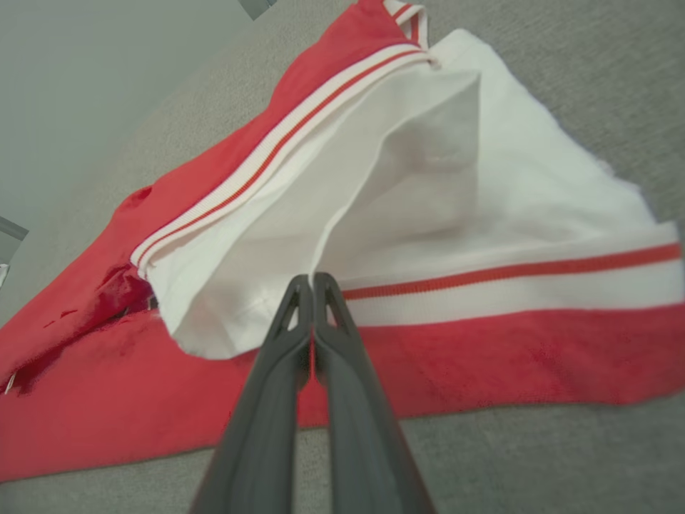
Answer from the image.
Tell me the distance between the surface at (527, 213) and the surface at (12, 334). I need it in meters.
0.335 meters

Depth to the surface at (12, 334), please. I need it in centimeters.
23.3 centimeters

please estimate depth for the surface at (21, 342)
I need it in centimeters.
21.8 centimeters

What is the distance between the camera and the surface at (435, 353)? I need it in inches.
4.4 inches

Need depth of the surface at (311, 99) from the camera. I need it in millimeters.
153 millimeters

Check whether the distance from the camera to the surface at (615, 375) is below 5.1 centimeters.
no

